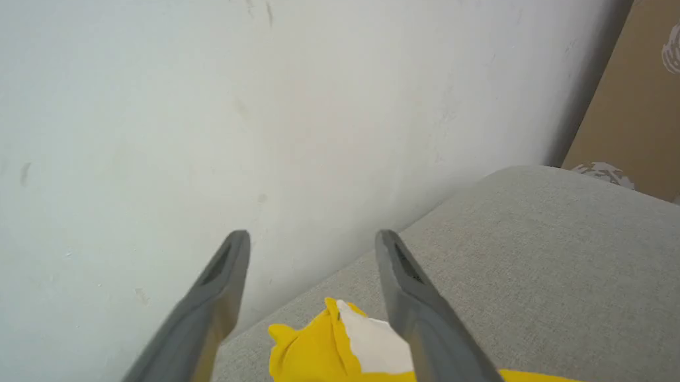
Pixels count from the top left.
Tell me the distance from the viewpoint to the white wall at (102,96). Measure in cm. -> That's 17.9cm.
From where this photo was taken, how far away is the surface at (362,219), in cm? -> Its depth is about 41.8cm.
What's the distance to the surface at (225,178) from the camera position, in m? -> 0.259m, roughly.
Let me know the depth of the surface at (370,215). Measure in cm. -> 42.7cm, roughly.
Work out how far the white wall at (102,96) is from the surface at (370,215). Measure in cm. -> approx 31.6cm
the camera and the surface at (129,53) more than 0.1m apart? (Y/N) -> Y
